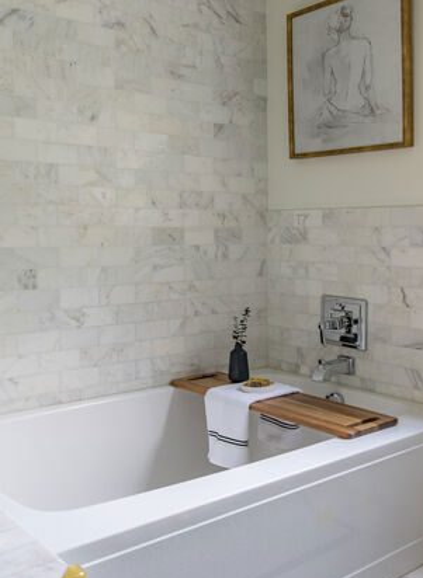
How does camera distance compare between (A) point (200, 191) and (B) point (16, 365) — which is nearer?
(B) point (16, 365)

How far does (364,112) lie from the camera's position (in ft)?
10.0

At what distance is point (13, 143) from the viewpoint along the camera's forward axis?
2.63m

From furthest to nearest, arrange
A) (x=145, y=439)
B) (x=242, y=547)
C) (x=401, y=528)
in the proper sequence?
(x=145, y=439), (x=401, y=528), (x=242, y=547)

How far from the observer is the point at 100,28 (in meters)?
2.87

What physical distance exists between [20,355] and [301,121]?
1804mm

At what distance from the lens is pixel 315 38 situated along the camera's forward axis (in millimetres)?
3258

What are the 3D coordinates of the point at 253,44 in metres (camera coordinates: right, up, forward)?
(0.22, 1.32, 3.50)

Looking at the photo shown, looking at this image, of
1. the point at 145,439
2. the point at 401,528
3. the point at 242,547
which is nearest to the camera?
the point at 242,547

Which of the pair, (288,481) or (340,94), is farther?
(340,94)

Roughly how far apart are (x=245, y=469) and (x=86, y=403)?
96cm

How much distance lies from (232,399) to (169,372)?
44 cm

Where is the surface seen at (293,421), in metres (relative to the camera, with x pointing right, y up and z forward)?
(0.33, -0.53, 2.73)

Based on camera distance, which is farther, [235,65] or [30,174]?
[235,65]

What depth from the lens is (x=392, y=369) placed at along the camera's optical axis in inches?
121

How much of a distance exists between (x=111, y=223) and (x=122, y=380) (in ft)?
2.39

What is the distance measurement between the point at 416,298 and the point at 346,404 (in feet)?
1.85

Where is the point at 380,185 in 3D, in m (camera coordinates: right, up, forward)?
(0.77, 0.48, 3.07)

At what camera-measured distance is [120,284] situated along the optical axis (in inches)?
119

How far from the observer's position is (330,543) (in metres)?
2.28

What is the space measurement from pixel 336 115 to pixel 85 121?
1.21 m

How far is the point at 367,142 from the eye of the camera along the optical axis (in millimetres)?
3062

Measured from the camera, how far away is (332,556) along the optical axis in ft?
7.52
